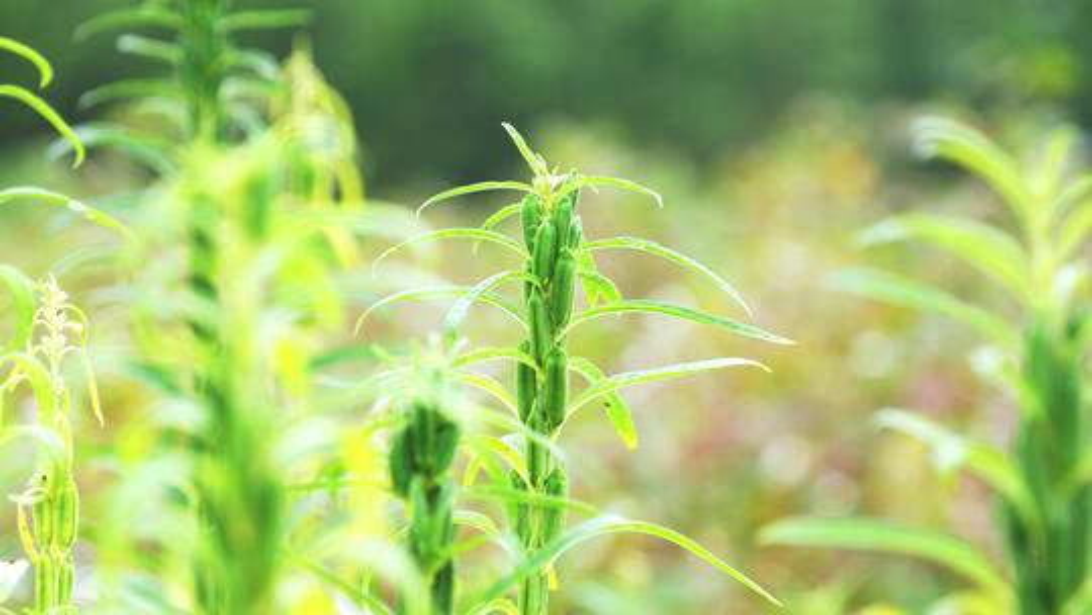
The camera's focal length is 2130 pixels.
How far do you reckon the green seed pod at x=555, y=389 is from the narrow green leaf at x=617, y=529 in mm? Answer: 65
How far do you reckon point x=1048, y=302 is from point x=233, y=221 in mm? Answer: 387
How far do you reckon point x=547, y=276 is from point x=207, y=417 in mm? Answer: 184
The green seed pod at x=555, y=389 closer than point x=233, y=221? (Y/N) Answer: N.
